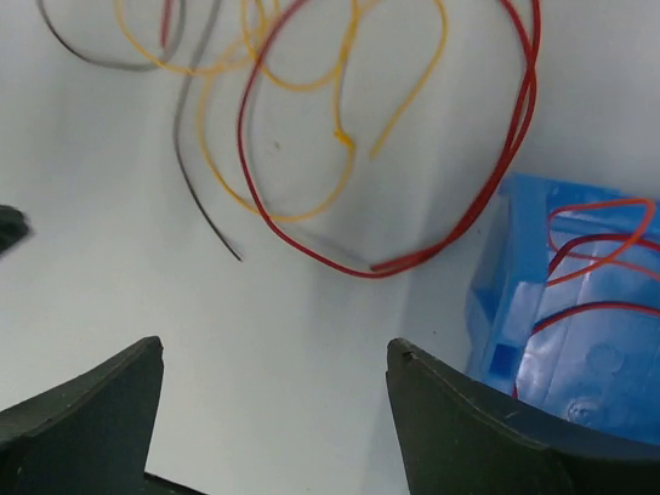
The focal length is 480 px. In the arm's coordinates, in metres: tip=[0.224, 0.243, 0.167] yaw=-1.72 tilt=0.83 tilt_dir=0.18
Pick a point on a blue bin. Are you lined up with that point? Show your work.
Blue bin: pixel (589, 370)
Where the gripper would land if it went straight down: (357, 296)
Error right in the image: about 0.124 m
Error up in the image: about -0.037 m
Image right, in the arm's axes = (cos(yaw), sin(yaw)) = (cos(-1.72), sin(-1.72)) = (-0.149, -0.989)
Image up, in the arm's axes = (-sin(yaw), cos(yaw)) = (0.989, -0.149)
Move = error right * image right + error up * image up = 0.124 * (-0.149, -0.989) + (-0.037) * (0.989, -0.149) = (-0.055, -0.117) m
Goal = tip + move = (0.224, 0.243) + (-0.055, -0.117) = (0.169, 0.126) m
Length of the move = sqrt((-0.055)^2 + (-0.117)^2) = 0.129 m
Lined up (within 0.02 m)? 0.129 >= 0.02, so no
